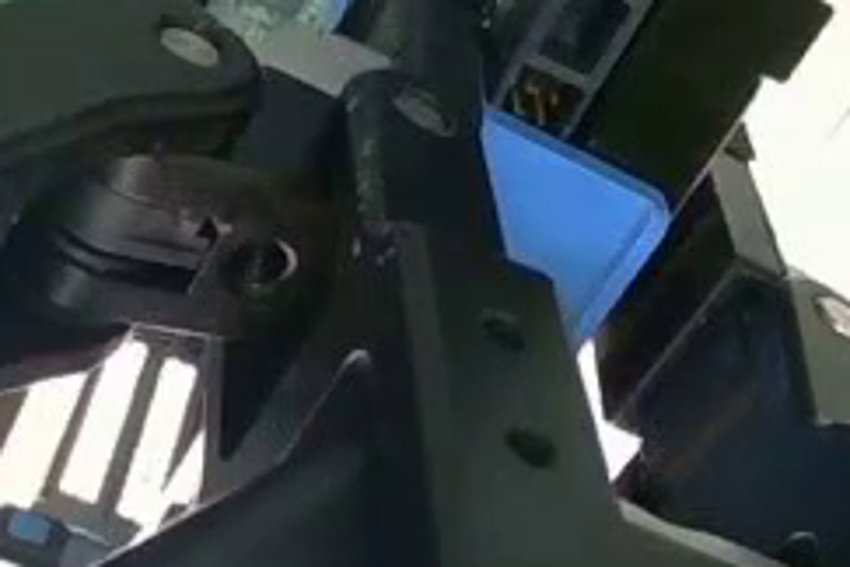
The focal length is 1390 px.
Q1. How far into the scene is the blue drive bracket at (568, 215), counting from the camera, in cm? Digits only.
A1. 12.5

